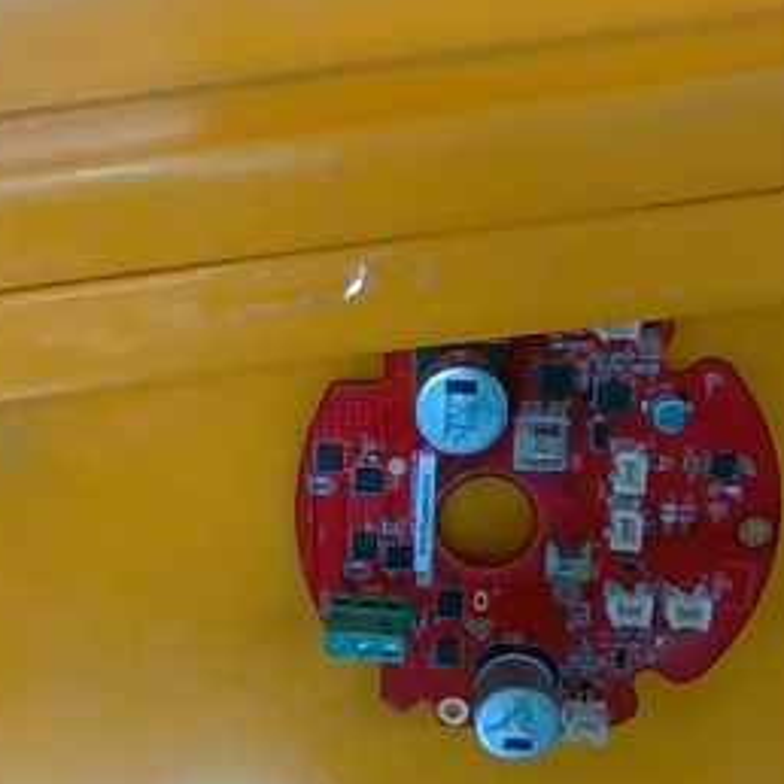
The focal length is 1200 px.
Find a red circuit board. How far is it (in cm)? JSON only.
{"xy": [578, 600], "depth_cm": 23.4}
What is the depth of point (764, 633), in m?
0.250
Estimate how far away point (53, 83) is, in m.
0.211
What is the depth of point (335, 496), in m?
0.236
